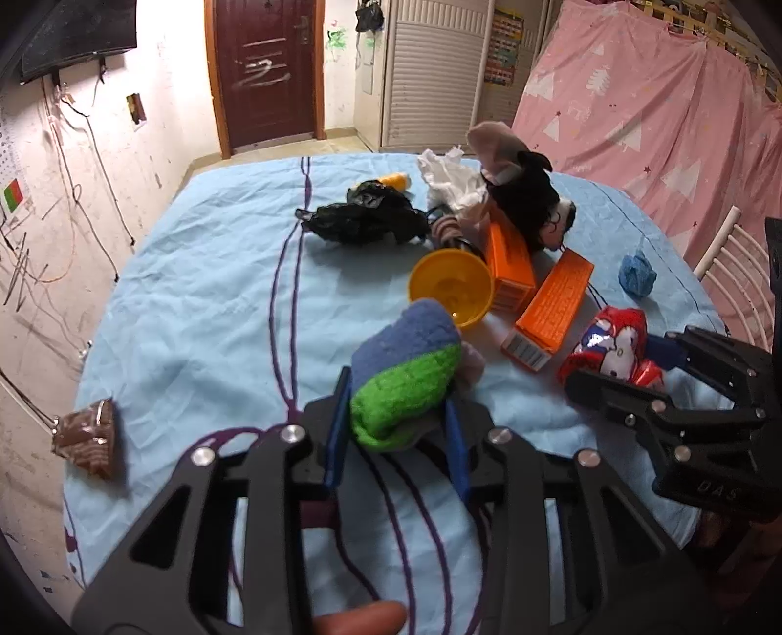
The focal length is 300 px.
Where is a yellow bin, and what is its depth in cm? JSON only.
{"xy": [452, 276], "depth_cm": 14.5}
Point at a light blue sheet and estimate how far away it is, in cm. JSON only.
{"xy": [183, 358], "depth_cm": 12.2}
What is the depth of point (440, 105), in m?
1.810
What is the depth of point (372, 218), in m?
0.170
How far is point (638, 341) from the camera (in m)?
0.113
